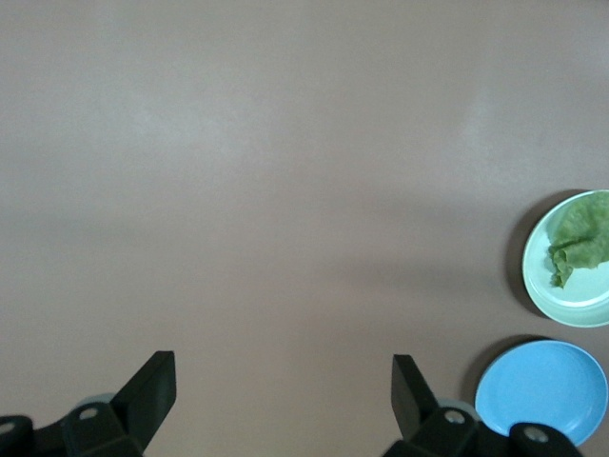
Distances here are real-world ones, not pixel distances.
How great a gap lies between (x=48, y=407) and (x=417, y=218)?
64.8 cm

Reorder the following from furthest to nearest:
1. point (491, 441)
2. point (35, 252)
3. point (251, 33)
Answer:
point (35, 252) → point (251, 33) → point (491, 441)

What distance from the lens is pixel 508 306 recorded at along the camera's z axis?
0.553 meters

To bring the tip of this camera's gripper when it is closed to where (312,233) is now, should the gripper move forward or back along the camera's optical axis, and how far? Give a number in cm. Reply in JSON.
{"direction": "forward", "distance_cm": 37.0}

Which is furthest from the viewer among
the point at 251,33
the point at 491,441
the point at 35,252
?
the point at 35,252

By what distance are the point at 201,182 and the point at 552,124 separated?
0.497 m

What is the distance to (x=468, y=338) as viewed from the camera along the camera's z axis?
22.13 inches

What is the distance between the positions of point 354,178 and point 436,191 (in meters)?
0.119

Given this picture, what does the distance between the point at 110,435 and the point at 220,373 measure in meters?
0.513

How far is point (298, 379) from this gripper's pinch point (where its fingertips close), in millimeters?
443

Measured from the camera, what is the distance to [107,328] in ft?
1.842

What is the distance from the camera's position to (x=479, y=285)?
547 mm

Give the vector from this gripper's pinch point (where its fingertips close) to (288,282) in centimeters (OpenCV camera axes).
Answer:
(-1.7, 1.1, 38.3)

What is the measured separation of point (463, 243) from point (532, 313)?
0.157m

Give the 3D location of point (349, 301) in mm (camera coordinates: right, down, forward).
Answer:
(63, 103, 552)

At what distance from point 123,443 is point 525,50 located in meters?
0.604

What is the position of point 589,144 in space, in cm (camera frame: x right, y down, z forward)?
(39.5, -12.4, 51.2)

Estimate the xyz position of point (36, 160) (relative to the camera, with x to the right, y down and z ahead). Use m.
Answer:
(-0.384, -0.102, 0.518)

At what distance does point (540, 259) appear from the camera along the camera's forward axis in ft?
1.737

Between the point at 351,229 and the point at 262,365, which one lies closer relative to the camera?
the point at 351,229

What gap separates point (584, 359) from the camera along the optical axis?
0.550 meters

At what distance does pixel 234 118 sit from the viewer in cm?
50.8

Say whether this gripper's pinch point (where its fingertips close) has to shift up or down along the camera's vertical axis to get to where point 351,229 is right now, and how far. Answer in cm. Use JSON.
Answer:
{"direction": "up", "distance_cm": 6.6}

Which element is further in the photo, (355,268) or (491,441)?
(355,268)

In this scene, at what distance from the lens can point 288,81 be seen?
499 millimetres

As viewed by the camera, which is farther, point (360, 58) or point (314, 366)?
point (314, 366)

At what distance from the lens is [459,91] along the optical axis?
0.501 metres
